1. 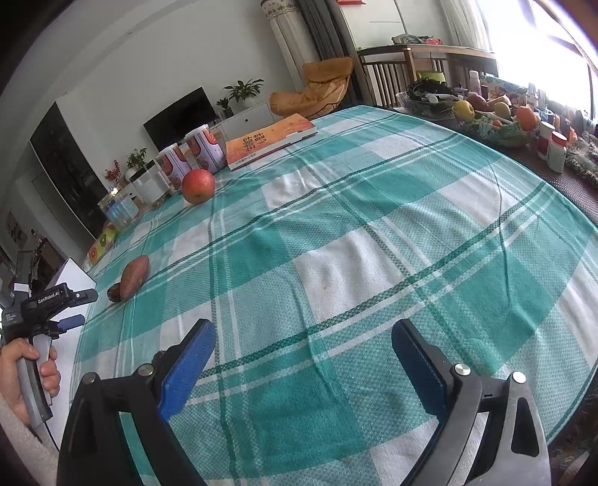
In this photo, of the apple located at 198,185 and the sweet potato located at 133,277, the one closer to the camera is the sweet potato.
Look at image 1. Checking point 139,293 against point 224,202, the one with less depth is point 139,293.
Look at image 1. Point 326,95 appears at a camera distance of 55.8 inches.
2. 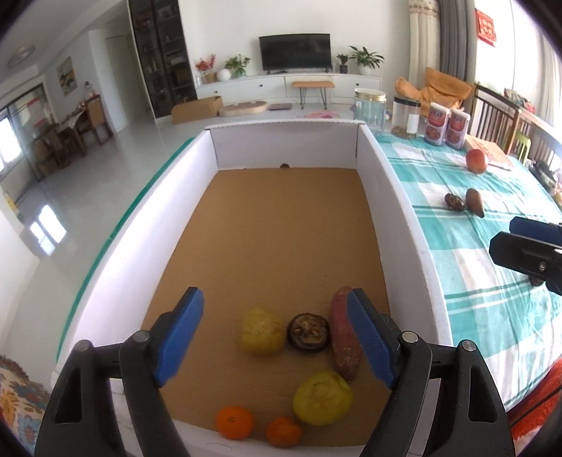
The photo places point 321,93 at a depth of 91.5 inches.
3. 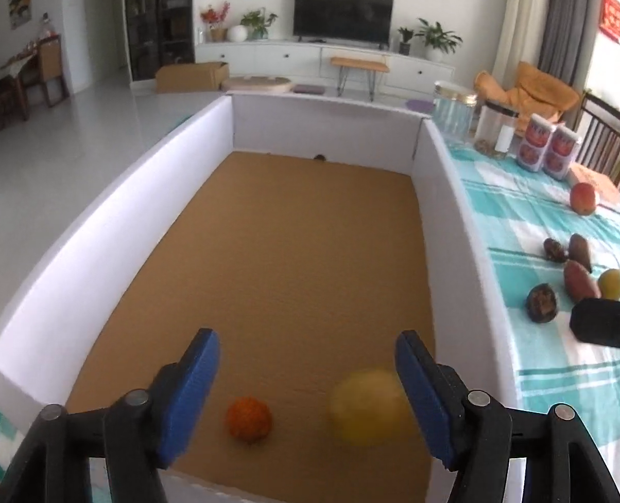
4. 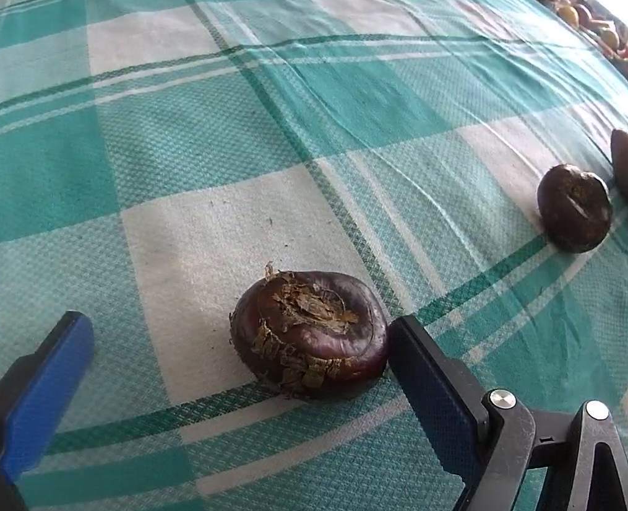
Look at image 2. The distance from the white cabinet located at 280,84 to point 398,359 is 115.3 inches.
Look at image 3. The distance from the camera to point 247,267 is 11.9 inches.
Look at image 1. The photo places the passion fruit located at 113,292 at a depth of 10.9 inches.
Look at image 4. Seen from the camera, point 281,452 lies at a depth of 4.0 inches.
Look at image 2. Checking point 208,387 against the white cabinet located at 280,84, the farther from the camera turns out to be the white cabinet located at 280,84.
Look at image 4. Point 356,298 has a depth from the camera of 4.3 inches.
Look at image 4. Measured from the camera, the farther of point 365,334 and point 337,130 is point 337,130.
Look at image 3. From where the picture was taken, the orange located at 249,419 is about 7.2 inches away.
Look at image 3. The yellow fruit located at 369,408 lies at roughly 6.0 inches from the camera.
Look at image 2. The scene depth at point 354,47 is 78.7 inches.
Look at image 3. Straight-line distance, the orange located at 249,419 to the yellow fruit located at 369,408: 3.2 inches.
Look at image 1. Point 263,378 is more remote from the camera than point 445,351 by 1.2 inches.
